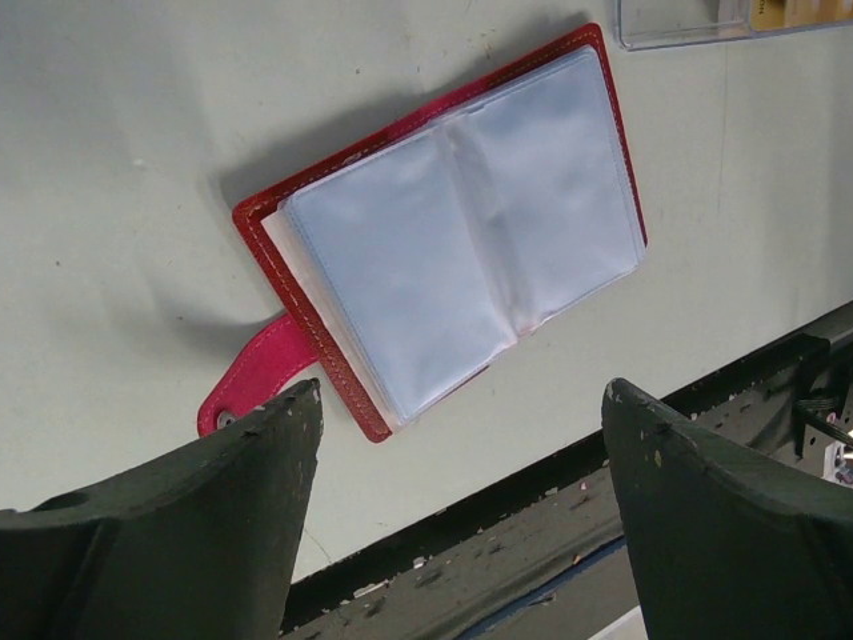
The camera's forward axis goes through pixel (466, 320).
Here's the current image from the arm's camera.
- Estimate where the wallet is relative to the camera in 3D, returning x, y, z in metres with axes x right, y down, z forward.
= (-0.010, -0.031, 0.209)
